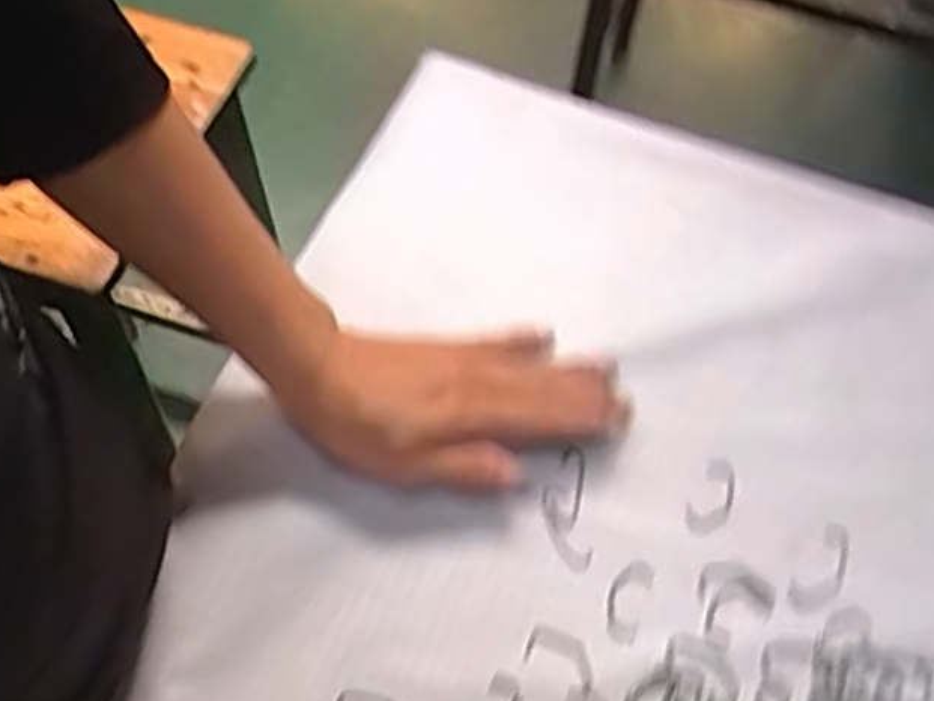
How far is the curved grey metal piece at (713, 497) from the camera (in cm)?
47.6
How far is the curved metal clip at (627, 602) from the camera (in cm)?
45.4
